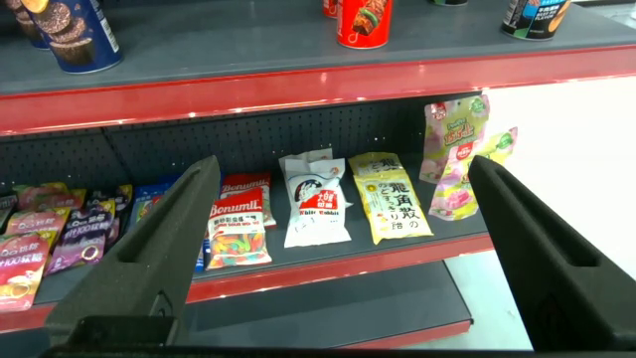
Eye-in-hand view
Estimate how far from the lens the point at x=357, y=220 is. A rough figure will do. Answer: about 757 millimeters
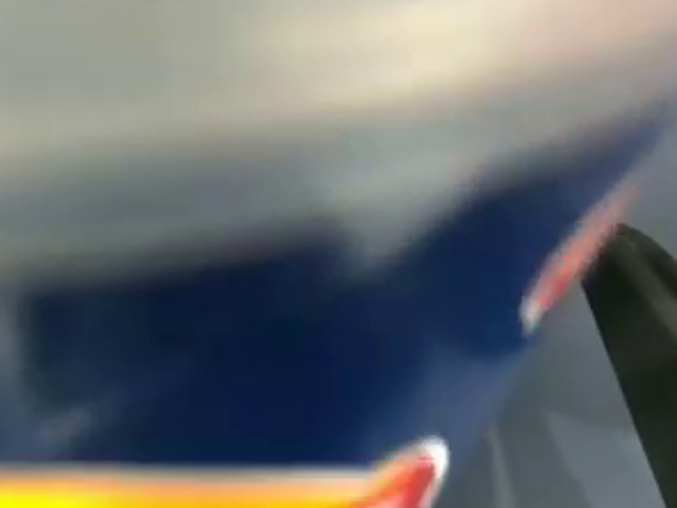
Estimate how far from the lens the point at x=675, y=235 is. A rough figure will do. Answer: about 297 millimeters
